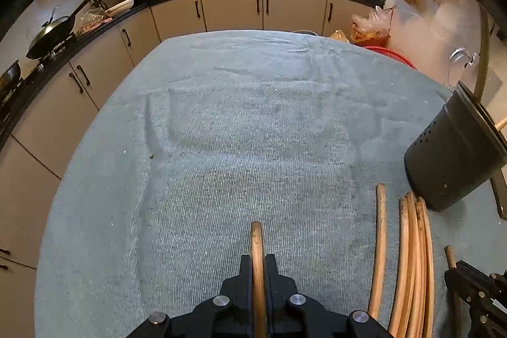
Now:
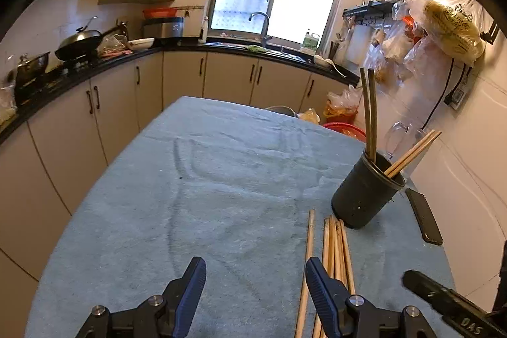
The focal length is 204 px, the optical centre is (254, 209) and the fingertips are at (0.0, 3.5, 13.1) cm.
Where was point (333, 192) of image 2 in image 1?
[404, 147]
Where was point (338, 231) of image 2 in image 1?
[419, 223]
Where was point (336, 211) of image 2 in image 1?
[414, 182]
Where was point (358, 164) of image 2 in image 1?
[453, 104]
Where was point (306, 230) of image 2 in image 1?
[374, 229]
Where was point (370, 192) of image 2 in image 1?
[472, 158]
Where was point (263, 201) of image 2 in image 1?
[295, 179]
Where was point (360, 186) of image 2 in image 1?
[458, 144]
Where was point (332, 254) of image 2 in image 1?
[413, 272]
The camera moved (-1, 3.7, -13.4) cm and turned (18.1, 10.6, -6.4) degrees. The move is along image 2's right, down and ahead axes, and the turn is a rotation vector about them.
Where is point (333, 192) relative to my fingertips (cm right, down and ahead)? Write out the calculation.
Match in image 1: (404, 147)
Lens distortion: too large to triangulate
Depth by eye ≈ 33.8 cm
Right of the camera ≈ 13.8 cm
Down from the camera ≈ -2.9 cm
Offset = (right, down, depth) − fingertips = (13.8, -2.9, 33.8) − (0.0, 3.5, 13.1) = (13.8, -6.4, 20.7) cm
Between the fingers? no
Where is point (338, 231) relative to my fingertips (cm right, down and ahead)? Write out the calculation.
Match in image 1: (419, 223)
Lens distortion: significant, but it mostly cancels in the depth
Corrected for the turn = (419, 223) rotated by (-18.1, -10.6, 6.4) degrees = (369, 302)
Shift in y = 302 − 231 = 71 px
Pixels from centre = 302 − 209 = 93 px
Depth = (focal length × move down − pixels from centre × move ahead) / shift = (204 × 3.7 − 93 × (-13.4)) / 71 = (754.8 − (-1246.2)) / 71 = 2001 / 71 = 28.2 cm
Right of the camera ≈ 12.3 cm
Down from the camera ≈ 3.3 cm
Offset = (right, down, depth) − fingertips = (12.3, 3.3, 28.2) − (0.0, 3.5, 13.1) = (12.3, -0.2, 15.1) cm
Between the fingers? no
